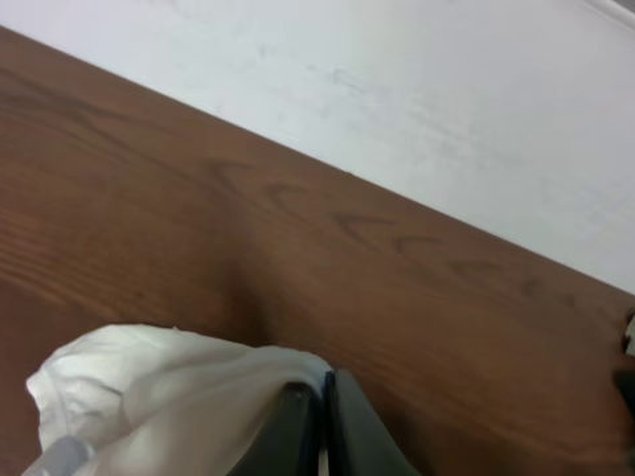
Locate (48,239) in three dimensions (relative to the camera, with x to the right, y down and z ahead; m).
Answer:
(-0.286, 0.002, 0.457)

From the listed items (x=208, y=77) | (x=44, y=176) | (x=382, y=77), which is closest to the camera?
(x=44, y=176)

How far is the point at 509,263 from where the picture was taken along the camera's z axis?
71.6 centimetres

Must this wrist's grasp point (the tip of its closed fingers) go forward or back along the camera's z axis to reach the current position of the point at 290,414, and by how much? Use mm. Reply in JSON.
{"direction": "back", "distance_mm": 25}

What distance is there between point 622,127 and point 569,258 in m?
0.27

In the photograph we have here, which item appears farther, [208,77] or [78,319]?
[208,77]

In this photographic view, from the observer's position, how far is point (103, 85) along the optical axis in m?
0.61

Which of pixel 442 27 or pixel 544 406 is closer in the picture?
pixel 442 27

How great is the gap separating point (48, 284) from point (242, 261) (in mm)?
205

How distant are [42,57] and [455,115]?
57.7 centimetres

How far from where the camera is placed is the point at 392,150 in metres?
0.65

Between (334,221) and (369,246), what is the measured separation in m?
0.06

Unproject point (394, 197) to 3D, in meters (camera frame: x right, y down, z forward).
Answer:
(0.127, -0.066, 0.703)

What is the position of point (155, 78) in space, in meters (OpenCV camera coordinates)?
(-0.234, -0.231, 0.624)

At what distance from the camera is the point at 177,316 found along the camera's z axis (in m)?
0.46

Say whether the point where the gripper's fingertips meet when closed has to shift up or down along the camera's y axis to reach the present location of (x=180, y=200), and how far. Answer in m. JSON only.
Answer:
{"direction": "up", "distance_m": 0.082}

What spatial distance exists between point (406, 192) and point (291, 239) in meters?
0.23

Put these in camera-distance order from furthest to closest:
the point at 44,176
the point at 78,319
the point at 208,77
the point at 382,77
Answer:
1. the point at 208,77
2. the point at 382,77
3. the point at 44,176
4. the point at 78,319

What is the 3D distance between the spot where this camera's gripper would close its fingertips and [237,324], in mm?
403

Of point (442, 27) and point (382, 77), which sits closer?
point (442, 27)

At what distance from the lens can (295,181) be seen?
64.1cm

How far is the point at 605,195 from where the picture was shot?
0.64m

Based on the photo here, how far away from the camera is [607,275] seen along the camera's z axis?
772 millimetres

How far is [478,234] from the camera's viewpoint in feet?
2.39

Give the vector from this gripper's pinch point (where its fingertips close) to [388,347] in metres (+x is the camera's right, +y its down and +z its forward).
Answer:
(0.089, 0.103, 0.443)

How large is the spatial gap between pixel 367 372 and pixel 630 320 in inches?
21.95

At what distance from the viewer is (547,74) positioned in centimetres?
52.8
